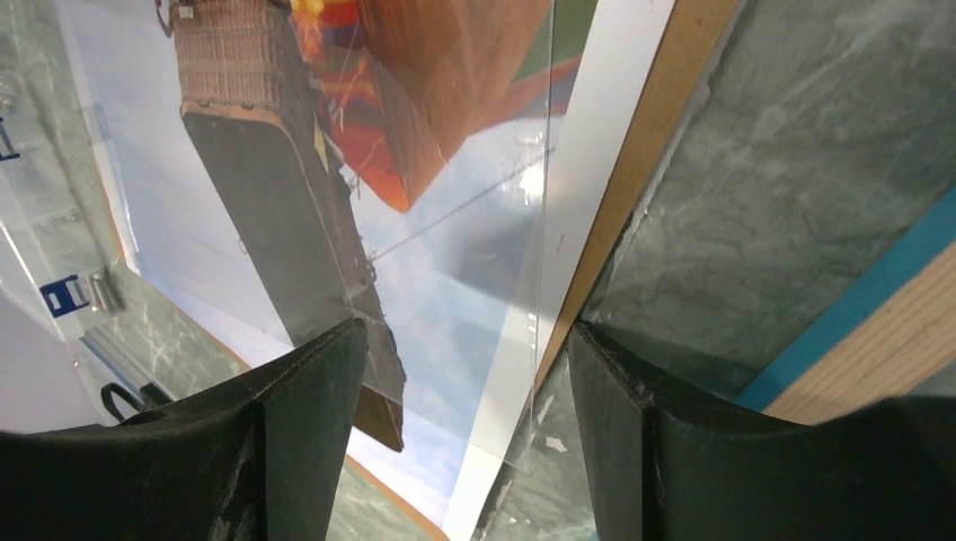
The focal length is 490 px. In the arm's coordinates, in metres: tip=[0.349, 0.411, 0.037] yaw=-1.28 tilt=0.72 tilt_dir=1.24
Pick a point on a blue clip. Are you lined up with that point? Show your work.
Blue clip: pixel (64, 299)
Going straight down, the gripper lands at: (502, 303)
Error right in the image ≈ -0.367 m
Error up in the image ≈ -0.104 m
Image right, in the arm's axes = (cos(yaw), sin(yaw)) = (cos(-1.28), sin(-1.28)) = (0.287, -0.958)
Image up, in the arm's axes = (-sin(yaw), cos(yaw)) = (0.958, 0.287)
Move = error right × image right + error up × image up = -0.367 × (0.287, -0.958) + (-0.104) × (0.958, 0.287) = (-0.205, 0.322) m
Target = tip + move = (0.349, 0.411) + (-0.205, 0.322) = (0.144, 0.733) m
Length of the move = √((-0.205)² + 0.322²) = 0.382 m
Lined up (within 0.02 m)? 0.382 ≥ 0.02, so no
